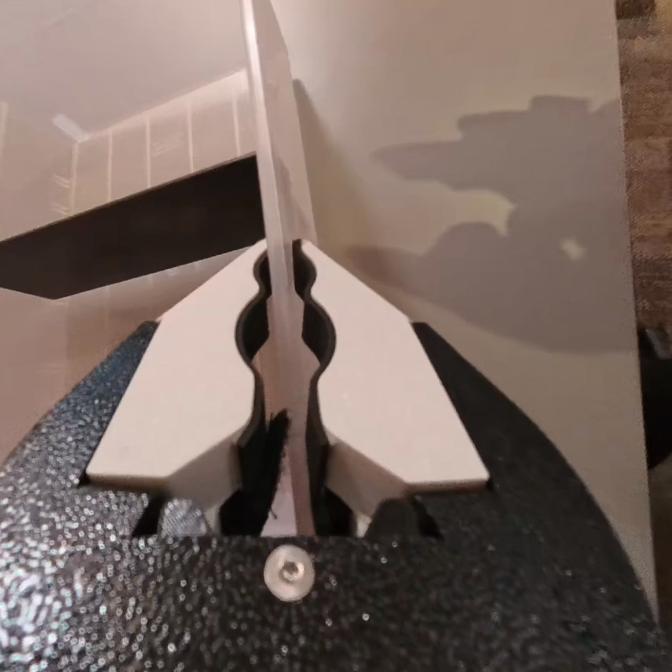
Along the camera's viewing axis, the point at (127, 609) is 4.8 cm out.
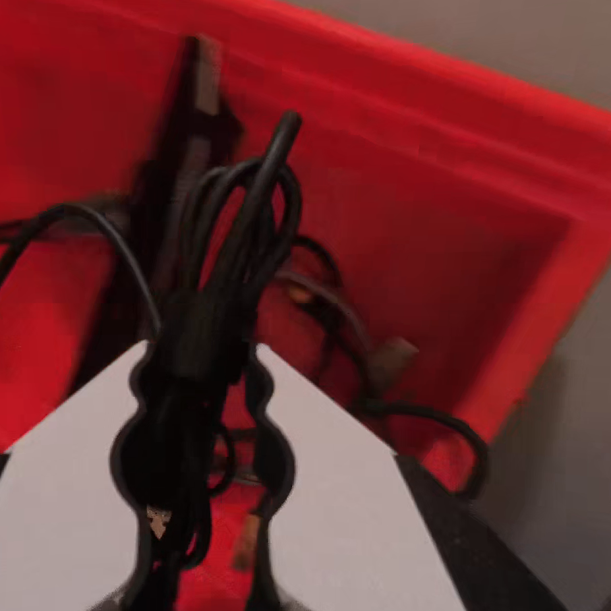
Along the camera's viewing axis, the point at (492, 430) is 20.1 cm out.
